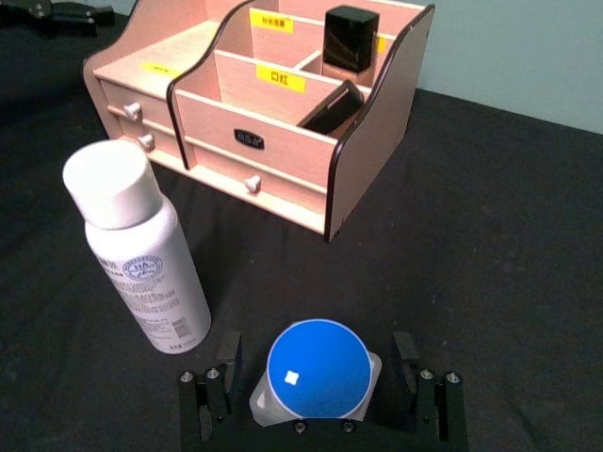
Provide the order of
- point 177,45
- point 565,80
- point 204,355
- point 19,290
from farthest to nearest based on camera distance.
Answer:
1. point 565,80
2. point 177,45
3. point 19,290
4. point 204,355

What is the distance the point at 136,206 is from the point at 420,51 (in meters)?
0.302

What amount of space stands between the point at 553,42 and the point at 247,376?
1.561ft

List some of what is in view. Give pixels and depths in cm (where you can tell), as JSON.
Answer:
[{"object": "small container", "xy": [317, 370]}, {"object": "white bottle", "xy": [141, 263], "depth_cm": 18.1}]

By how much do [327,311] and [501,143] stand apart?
30.1 cm

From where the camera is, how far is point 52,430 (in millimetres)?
219

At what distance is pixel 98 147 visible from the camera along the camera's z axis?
16.7 centimetres

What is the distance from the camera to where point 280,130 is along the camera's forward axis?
0.284 m

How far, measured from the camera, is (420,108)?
18.67 inches

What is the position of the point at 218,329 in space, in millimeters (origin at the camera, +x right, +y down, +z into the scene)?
(-58, 74, 265)

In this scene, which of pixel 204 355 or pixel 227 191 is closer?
pixel 204 355

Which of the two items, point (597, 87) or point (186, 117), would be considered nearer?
point (186, 117)

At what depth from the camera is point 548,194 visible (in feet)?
1.186

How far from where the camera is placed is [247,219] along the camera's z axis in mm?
338

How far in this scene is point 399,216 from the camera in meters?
0.342

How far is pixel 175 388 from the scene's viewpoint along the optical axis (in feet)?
0.776

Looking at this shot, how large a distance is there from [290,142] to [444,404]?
0.688 feet

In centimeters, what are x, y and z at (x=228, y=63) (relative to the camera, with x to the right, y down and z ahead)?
(-6.6, -15.1, 34.2)
